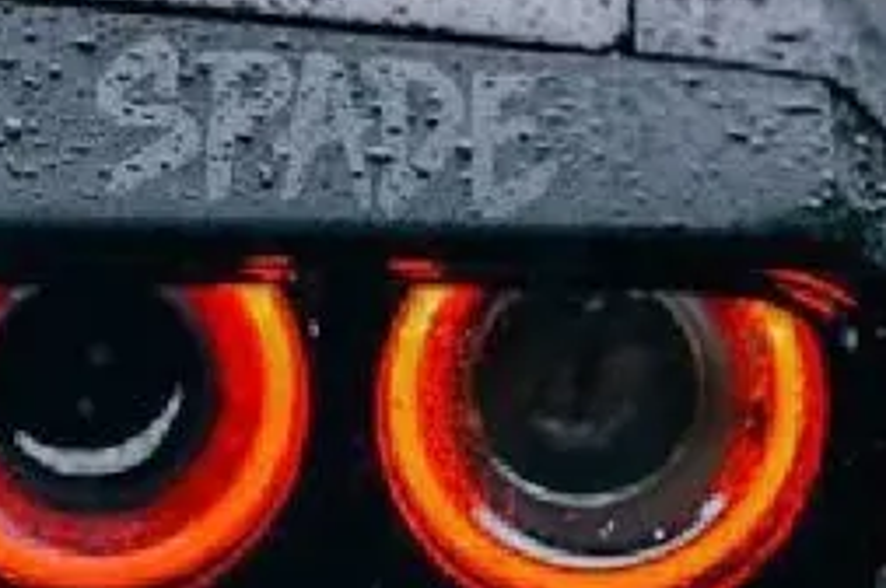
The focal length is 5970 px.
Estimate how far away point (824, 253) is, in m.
2.323
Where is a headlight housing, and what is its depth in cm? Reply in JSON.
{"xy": [600, 446], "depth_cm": 236.0}
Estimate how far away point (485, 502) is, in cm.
234.0
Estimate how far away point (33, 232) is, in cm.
226.9
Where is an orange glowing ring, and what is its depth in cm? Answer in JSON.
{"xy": [604, 582], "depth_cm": 233.3}
